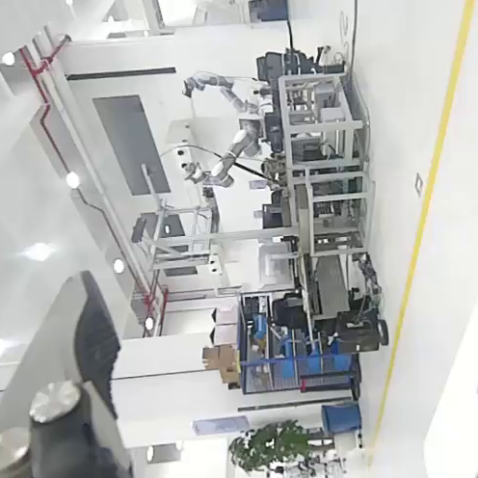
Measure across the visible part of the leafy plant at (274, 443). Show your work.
Real size ~ 114.3 cm
Edge pixels: (230, 458), (306, 433)
Size in the image = sqrt((306 - 230)**2 + (458 - 433)**2) = 80 px
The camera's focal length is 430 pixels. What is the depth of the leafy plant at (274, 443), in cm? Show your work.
Distance = focal length * real size / size in the image = 430 * 114.3 / 80 = 614.4 cm
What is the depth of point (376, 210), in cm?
405.5
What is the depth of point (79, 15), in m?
5.957
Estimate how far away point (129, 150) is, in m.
6.520
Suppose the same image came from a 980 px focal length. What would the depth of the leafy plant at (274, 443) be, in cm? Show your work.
Distance = focal length * real size / size in the image = 980 * 114.3 / 80 = 1400.2 cm
